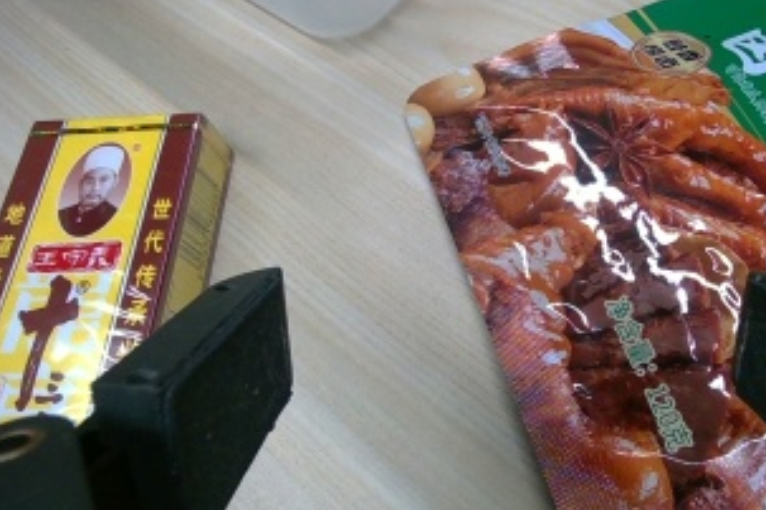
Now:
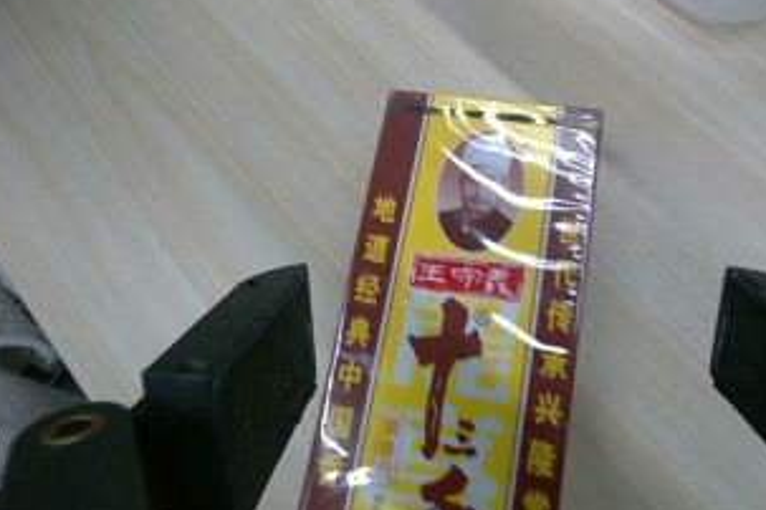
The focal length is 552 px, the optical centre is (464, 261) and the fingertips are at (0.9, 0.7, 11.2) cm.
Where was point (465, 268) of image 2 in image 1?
[74, 250]
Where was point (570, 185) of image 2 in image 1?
[167, 172]
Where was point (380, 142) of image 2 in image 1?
[19, 163]
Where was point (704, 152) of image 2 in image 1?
[325, 140]
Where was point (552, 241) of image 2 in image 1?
[147, 217]
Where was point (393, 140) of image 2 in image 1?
[30, 160]
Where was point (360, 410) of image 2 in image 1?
out of view
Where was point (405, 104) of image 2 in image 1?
[44, 130]
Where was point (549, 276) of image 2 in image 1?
[141, 245]
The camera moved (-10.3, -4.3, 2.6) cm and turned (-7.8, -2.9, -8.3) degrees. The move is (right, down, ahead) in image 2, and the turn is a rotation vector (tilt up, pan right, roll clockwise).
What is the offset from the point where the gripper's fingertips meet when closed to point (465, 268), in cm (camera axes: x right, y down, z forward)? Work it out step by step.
Same point in image 1: (74, 250)
Lens distortion: small
Corrected for the turn = (74, 250) rotated by (7.8, 2.9, 8.3) degrees = (119, 122)
Parallax in x = 119 - 465 = -346 px
Pixels from centre = 119 - 464 = -345 px
Depth = (focal length · move right - pixels from centre · move ahead) / parallax = (552 · (-10.3) - (-345) · 2.6) / (-346) = (-5685.6 - (-897)) / (-346) = -4788.6 / (-346) = 13.8 cm
Right of the camera = (x - centre x) · depth / focal length = (465 - 464) · 13.8 / 552 = 0.0 cm
Down from the camera = (y - centre y) · depth / focal length = (268 - 261) · 13.8 / 552 = 0.2 cm
Offset = (right, down, depth) - fingertips = (0.0, 0.2, 13.8) - (0.9, 0.7, 11.2) = (-0.9, -0.5, 2.6) cm
Would the fingertips close on that exact spot? no
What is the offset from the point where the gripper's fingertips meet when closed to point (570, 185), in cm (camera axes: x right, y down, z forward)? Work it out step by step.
Same point in image 1: (167, 172)
Lens distortion: small
Corrected for the turn = (167, 172) rotated by (7.8, 2.9, 8.3) degrees = (213, 55)
Parallax in x = 213 - 570 = -357 px
Pixels from centre = 213 - 464 = -251 px
Depth = (focal length · move right - pixels from centre · move ahead) / parallax = (552 · (-10.3) - (-251) · 2.6) / (-357) = (-5685.6 - (-652.6)) / (-357) = -5033 / (-357) = 14.1 cm
Right of the camera = (x - centre x) · depth / focal length = (570 - 464) · 14.1 / 552 = 2.7 cm
Down from the camera = (y - centre y) · depth / focal length = (185 - 261) · 14.1 / 552 = -1.9 cm
Offset = (right, down, depth) - fingertips = (2.7, -1.9, 14.1) - (0.9, 0.7, 11.2) = (1.8, -2.6, 2.9) cm
Would the fingertips close on that exact spot? no
